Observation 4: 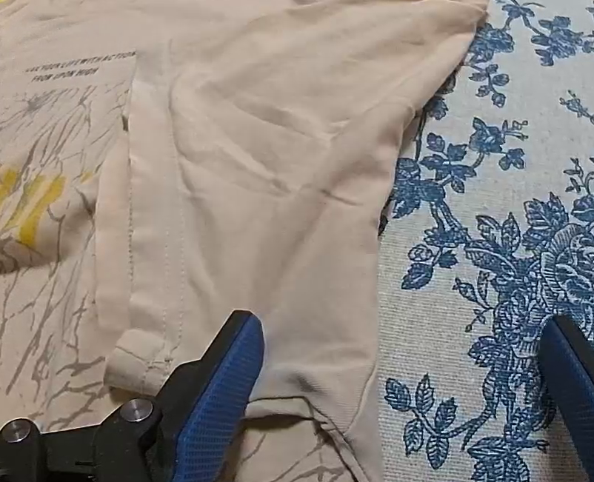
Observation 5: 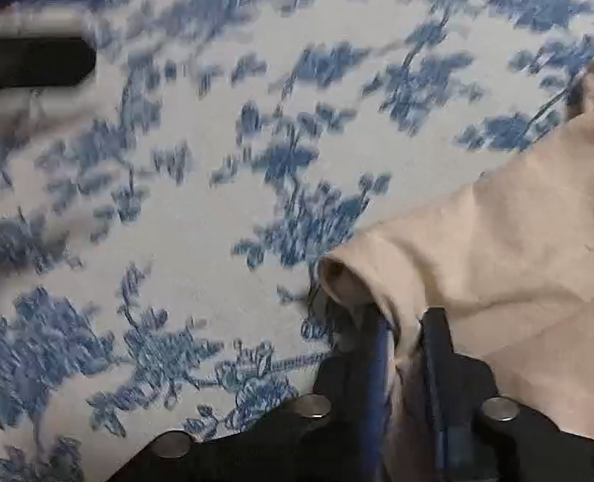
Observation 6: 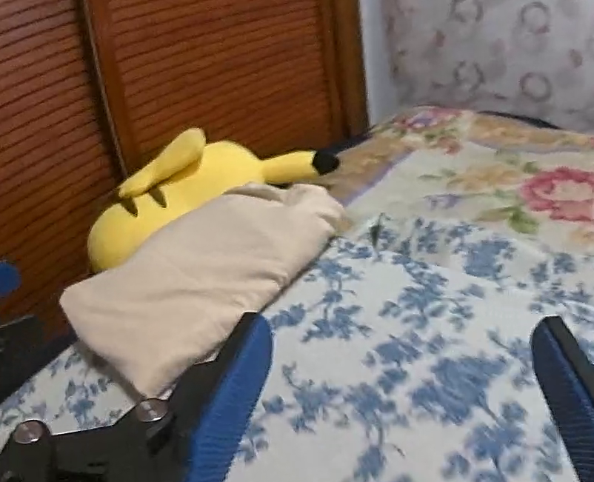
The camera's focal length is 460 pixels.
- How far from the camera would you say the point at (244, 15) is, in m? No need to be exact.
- 0.98m
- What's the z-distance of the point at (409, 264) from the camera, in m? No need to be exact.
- 0.40m
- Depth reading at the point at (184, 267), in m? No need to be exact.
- 0.41m
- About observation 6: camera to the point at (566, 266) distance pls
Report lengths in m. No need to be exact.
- 0.56m
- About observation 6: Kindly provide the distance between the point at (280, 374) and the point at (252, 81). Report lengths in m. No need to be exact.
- 0.88m
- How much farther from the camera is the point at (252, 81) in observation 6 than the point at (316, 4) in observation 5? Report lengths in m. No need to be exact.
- 0.84m
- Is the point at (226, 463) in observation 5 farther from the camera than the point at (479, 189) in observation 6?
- No
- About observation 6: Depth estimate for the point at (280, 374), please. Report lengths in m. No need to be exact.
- 0.33m
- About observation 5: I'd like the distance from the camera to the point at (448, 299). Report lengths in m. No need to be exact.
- 0.12m
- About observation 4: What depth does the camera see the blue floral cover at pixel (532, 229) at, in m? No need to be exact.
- 0.13m
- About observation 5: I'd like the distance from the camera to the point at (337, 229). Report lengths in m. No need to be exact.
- 0.15m
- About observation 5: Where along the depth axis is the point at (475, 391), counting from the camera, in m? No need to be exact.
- 0.08m
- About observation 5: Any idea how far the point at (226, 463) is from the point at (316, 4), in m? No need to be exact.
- 0.22m
